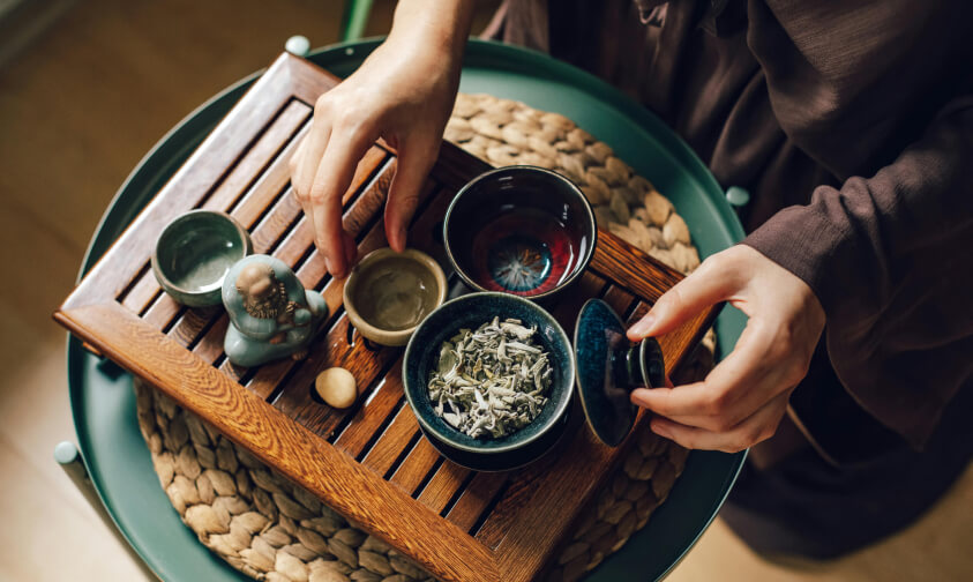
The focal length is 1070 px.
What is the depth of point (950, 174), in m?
0.625
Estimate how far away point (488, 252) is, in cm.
67.8
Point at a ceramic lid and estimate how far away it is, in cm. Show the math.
Pixel: (612, 370)
Edges: (604, 301), (619, 444)
Size in the image = sqrt((619 - 604)^2 + (444 - 301)^2) = 144 px
Physical size: about 8.1 cm
Depth = focal length * physical size / size in the image = 1070 * 8.1 / 144 = 60.2 cm
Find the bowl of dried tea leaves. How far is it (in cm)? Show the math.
Pixel: (491, 380)
Edges: (465, 297), (514, 465)
Size in the image = sqrt((514 - 465)^2 + (465 - 297)^2) = 175 px
Physical size: about 10.0 cm
Depth = focal length * physical size / size in the image = 1070 * 10.0 / 175 = 61.1 cm
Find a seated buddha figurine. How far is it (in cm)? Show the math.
Pixel: (268, 312)
Edges: (257, 254), (277, 358)
Size in the image = sqrt((277 - 257)^2 + (358 - 254)^2) = 106 px
Physical size: about 6.1 cm
Depth = focal length * physical size / size in the image = 1070 * 6.1 / 106 = 61.6 cm
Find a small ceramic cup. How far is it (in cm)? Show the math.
Pixel: (393, 293)
Edges: (351, 323), (436, 262)
Size in the image = sqrt((436 - 351)^2 + (323 - 262)^2) = 105 px
Physical size: about 6.5 cm
Depth = focal length * physical size / size in the image = 1070 * 6.5 / 105 = 66.2 cm
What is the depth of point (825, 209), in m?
0.632
